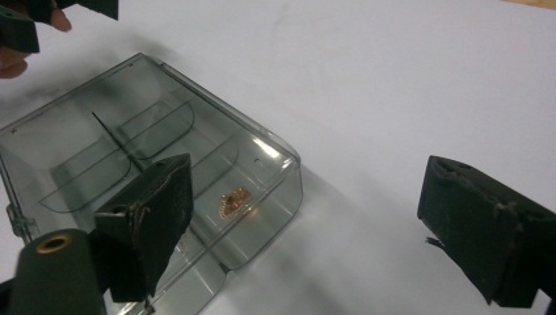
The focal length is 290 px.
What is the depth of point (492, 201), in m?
0.067
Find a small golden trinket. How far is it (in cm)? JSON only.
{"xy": [234, 200], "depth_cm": 18.8}
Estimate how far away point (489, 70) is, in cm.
23.4
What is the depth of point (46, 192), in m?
0.216
